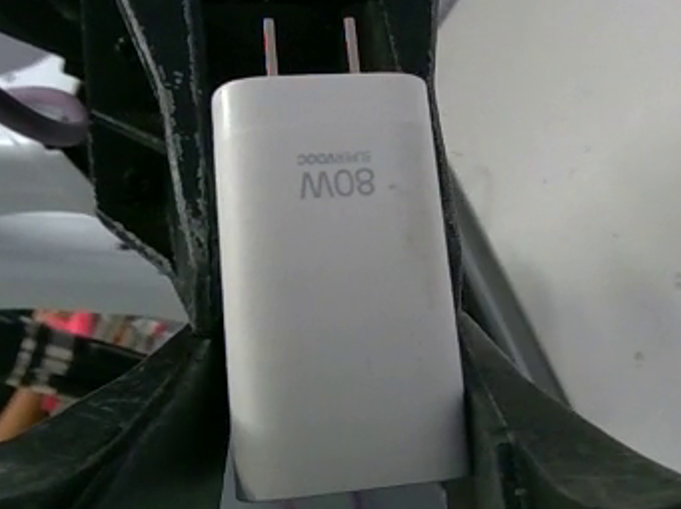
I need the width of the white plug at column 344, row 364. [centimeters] about 3.1 centimeters
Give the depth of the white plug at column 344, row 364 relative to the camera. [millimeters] about 104 millimeters
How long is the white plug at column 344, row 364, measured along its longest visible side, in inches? about 2.2 inches
